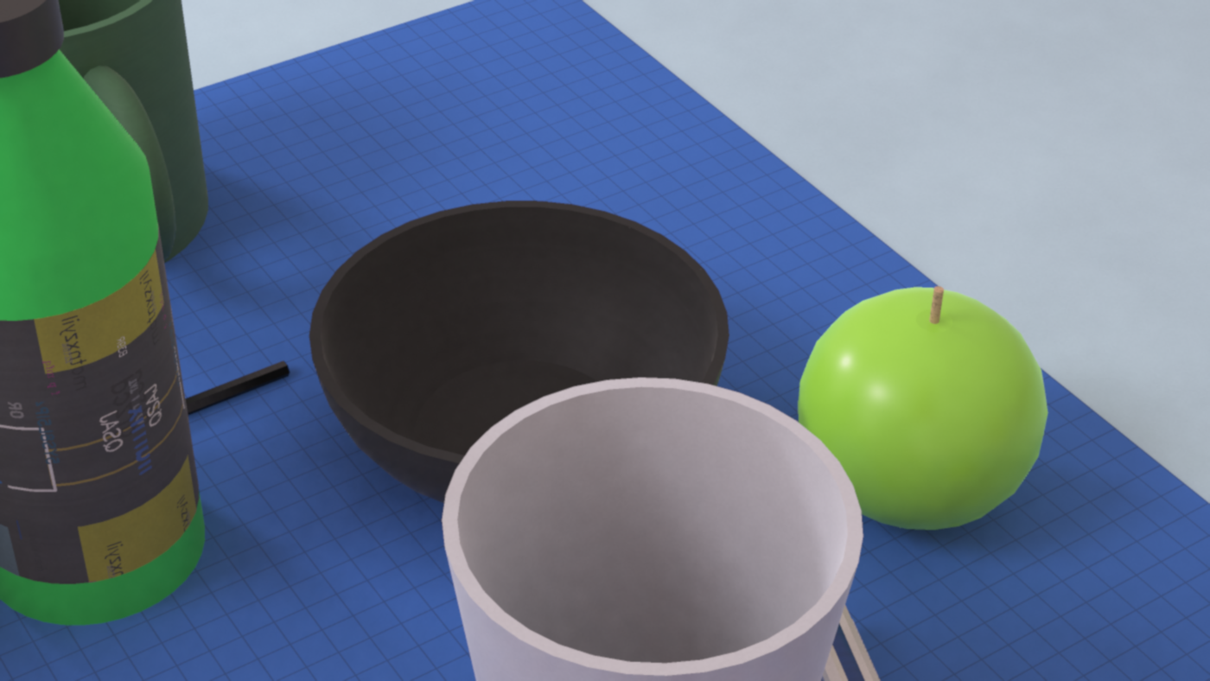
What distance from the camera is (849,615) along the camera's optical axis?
507 mm

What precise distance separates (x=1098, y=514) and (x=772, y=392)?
97 mm

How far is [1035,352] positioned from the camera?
2.008ft

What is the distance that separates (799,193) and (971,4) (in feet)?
0.46

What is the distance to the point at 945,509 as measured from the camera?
1.724ft

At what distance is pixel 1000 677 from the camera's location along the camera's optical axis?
51.4 cm

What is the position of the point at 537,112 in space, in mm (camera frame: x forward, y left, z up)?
(702, 23, 77)

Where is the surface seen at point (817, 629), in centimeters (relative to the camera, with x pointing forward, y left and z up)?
(39.5, -4.0, -5.5)

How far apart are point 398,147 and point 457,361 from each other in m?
0.12

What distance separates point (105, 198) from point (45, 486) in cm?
7.8

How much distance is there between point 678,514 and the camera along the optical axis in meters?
0.46

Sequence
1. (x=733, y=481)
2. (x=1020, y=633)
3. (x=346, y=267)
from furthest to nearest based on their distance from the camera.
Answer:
1. (x=346, y=267)
2. (x=1020, y=633)
3. (x=733, y=481)

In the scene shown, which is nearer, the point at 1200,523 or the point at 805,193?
the point at 1200,523

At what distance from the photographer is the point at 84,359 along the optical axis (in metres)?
0.47

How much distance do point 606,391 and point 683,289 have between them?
0.445ft

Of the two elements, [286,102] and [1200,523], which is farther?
[286,102]

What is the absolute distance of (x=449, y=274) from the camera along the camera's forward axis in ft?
1.95

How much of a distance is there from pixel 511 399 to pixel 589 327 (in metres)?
0.03

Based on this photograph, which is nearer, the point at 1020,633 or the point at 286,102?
the point at 1020,633

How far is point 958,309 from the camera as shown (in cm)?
53.1

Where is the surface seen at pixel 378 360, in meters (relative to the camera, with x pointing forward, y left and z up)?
(0.577, 0.063, -0.006)

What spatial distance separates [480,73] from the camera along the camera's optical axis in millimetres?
720

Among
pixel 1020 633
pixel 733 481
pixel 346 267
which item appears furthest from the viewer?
pixel 346 267
